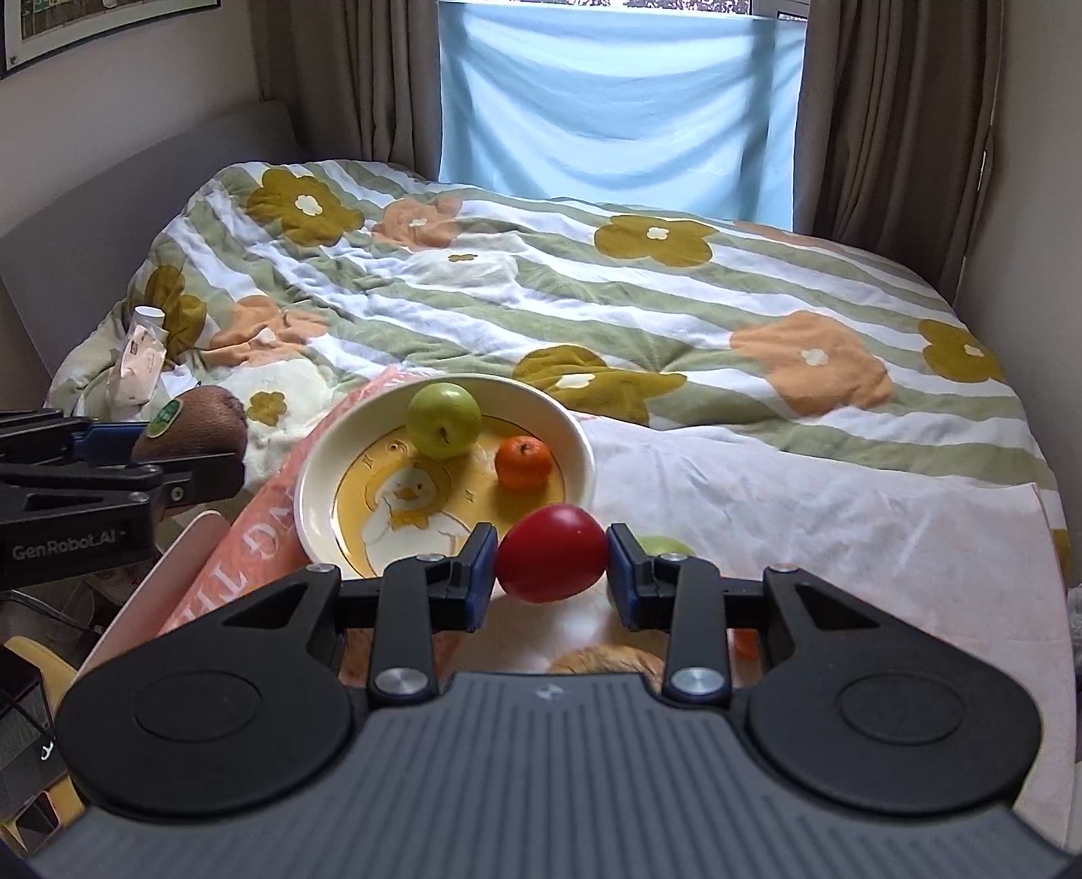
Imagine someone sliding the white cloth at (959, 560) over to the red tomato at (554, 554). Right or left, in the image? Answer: left
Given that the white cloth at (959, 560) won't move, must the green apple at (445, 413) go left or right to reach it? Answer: right
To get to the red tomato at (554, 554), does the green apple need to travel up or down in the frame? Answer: down
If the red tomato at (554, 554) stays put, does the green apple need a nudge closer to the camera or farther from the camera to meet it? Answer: closer
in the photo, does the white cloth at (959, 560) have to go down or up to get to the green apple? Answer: up
